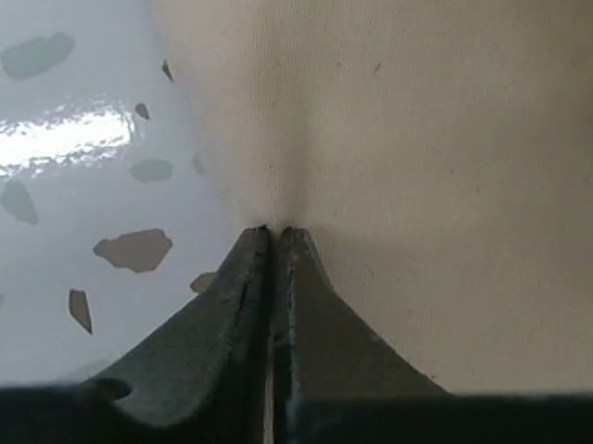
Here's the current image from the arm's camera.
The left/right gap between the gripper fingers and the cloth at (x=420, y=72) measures 3.5 centimeters right.
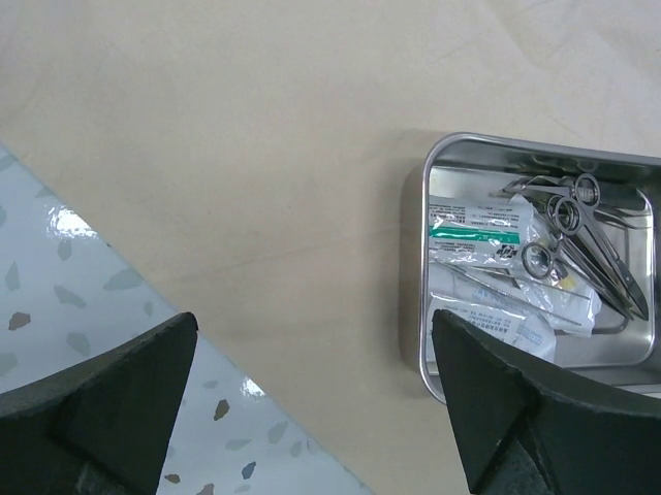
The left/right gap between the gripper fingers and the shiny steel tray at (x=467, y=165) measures 10.0 centimeters right.
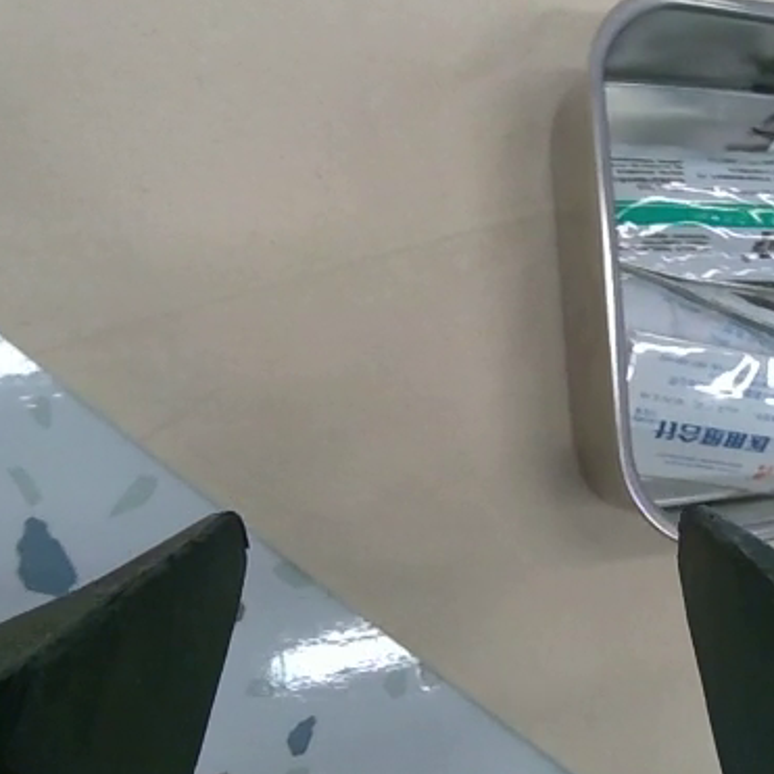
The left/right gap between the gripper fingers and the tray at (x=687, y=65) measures 6.9 centimeters right.
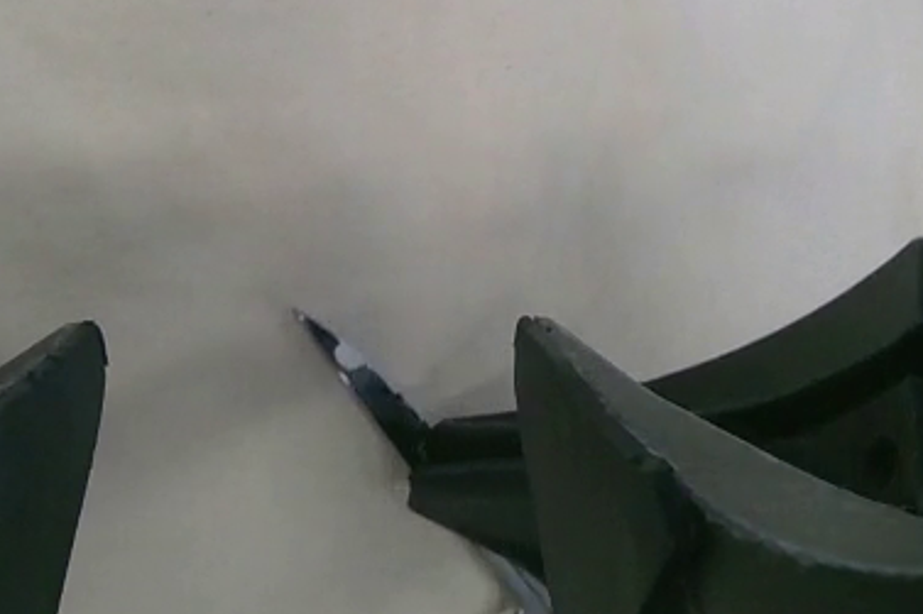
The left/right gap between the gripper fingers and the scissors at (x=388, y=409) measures 1.4 centimeters right.
